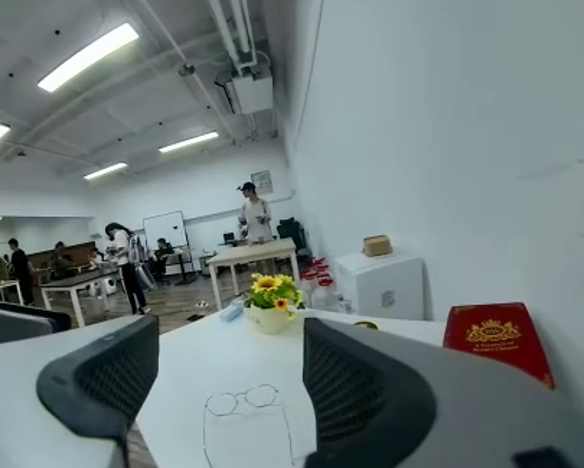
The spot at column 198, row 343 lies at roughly 0.6 m from the camera.
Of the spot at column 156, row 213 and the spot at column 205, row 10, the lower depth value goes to the spot at column 205, row 10.
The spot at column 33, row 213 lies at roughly 2.9 m from the camera.
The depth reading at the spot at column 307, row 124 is 2.3 m.
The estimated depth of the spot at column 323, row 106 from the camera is 1.6 m.
